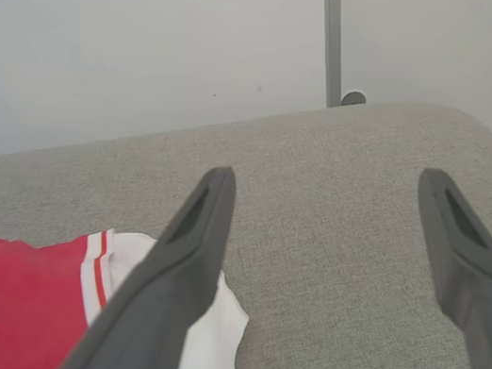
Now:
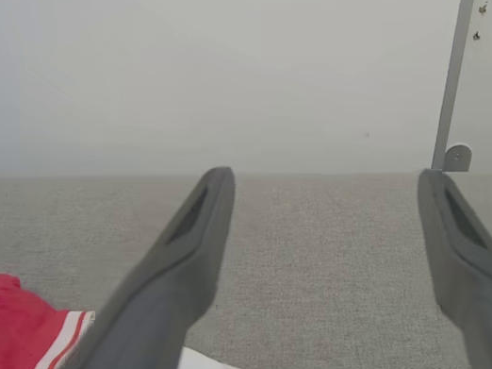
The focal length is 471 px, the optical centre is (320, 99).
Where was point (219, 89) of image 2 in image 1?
[102, 60]
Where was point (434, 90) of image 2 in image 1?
[316, 37]
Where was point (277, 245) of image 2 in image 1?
[162, 182]
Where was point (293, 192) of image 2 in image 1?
[180, 139]
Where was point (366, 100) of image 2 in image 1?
[253, 54]
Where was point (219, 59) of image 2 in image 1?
[97, 30]
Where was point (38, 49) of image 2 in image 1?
out of view
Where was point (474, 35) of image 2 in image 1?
out of view
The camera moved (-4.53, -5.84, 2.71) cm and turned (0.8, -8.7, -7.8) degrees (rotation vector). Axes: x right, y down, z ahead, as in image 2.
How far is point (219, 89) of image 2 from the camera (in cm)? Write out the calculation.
Match in image 1: (102, 60)
Lens distortion: small
Without the rotation = (102, 60) rotated by (-0.8, 8.7, 7.8) degrees = (190, 46)
Disparity in y = 46 - 89 = -43 px
Pixels from centre = 46 - 99 = -53 px
Depth = (focal length × move down - pixels from centre × move ahead) / disparity = (471 × (-5.84) - (-53) × 2.71) / (-43) = (-2750.64 - (-143.63)) / (-43) = -2607.01 / (-43) = 60.6 cm
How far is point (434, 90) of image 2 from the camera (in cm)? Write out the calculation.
Match in image 1: (316, 37)
Lens distortion: small
Without the rotation = (316, 37) rotated by (-0.8, 8.7, 7.8) degrees = (396, 48)
Disparity in y = 48 - 90 = -42 px
Pixels from centre = 48 - 99 = -51 px
Depth = (focal length × move down - pixels from centre × move ahead) / disparity = (471 × (-5.84) - (-51) × 2.71) / (-42) = (-2750.64 - (-138.21)) / (-42) = -2612.43 / (-42) = 62.2 cm
